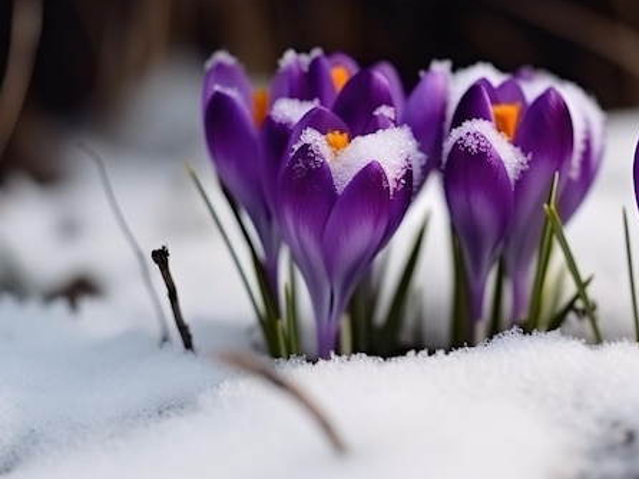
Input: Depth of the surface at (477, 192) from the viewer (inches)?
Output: 19.2 in
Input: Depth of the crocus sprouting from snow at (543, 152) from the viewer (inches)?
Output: 19.5 in
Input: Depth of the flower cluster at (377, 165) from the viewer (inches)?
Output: 18.4 in
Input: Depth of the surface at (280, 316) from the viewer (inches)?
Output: 21.0 in
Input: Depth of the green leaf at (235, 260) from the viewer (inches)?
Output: 20.7 in
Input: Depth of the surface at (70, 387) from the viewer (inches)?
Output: 19.6 in
